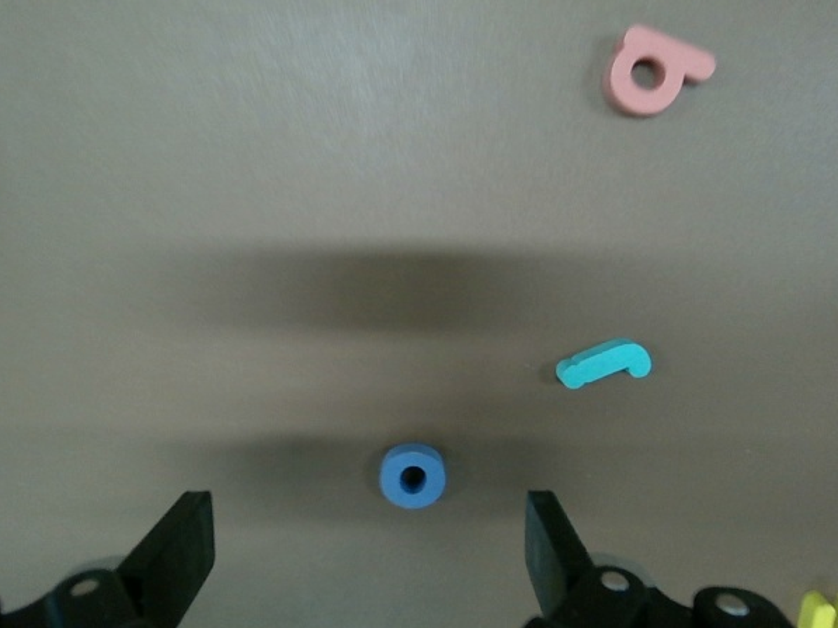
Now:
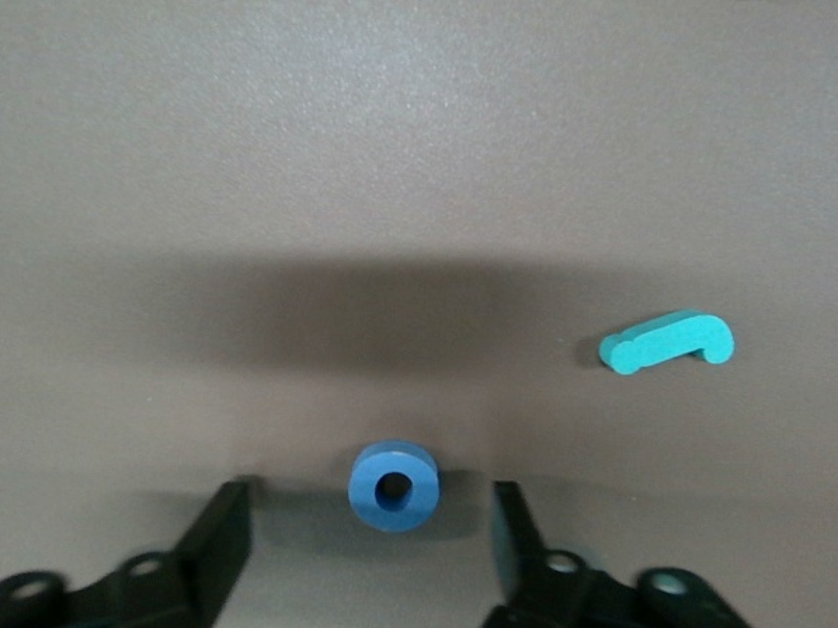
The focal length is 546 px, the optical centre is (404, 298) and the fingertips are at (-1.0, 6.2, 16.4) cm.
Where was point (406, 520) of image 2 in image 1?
[422, 499]
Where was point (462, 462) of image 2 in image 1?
[461, 456]
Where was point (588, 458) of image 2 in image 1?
[552, 448]
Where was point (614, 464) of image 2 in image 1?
[571, 451]
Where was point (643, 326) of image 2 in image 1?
[586, 353]
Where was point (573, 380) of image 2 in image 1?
[538, 392]
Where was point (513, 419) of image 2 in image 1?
[495, 421]
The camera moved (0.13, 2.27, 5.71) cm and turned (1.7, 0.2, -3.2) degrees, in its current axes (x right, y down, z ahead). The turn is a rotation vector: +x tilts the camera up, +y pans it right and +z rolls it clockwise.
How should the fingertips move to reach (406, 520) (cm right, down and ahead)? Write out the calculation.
In image 1: (422, 499)
Lens distortion: small
Without the rotation = (422, 499) rotated by (-1.7, -0.2, 3.2) degrees = (408, 518)
Disparity in x = 408 - 406 = 2 px, too small to triangulate
Depth: about 15.4 cm
Right of the camera = (x - centre x) * depth / focal length = (406 - 404) * 15.4 / 546 = 0.1 cm
Down from the camera = (y - centre y) * depth / focal length = (520 - 298) * 15.4 / 546 = 6.3 cm
Offset = (right, down, depth) - fingertips = (0.1, 6.3, 15.4) - (-1.0, 6.2, 16.4) = (1.1, 0.1, -1.0) cm
Between the fingers? yes
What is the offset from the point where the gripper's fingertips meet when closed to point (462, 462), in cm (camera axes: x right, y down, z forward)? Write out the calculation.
In image 1: (461, 456)
Lens distortion: small
Without the rotation = (461, 456) rotated by (-1.7, -0.2, 3.2) degrees = (450, 477)
Disparity in y = 477 - 462 = 15 px
Pixels from centre = 477 - 298 = 179 px
Depth = (focal length * move down - pixels from centre * move ahead) / disparity = (546 * 2.27 - 179 * 5.71) / 15 = (1239.42 - 1022.09) / 15 = 217.33 / 15 = 14.5 cm
Right of the camera = (x - centre x) * depth / focal length = (462 - 404) * 14.5 / 546 = 1.5 cm
Down from the camera = (y - centre y) * depth / focal length = (462 - 298) * 14.5 / 546 = 4.4 cm
Offset = (right, down, depth) - fingertips = (1.5, 4.4, 14.5) - (-1.0, 6.2, 16.4) = (2.5, -1.8, -1.9) cm
Between the fingers? no
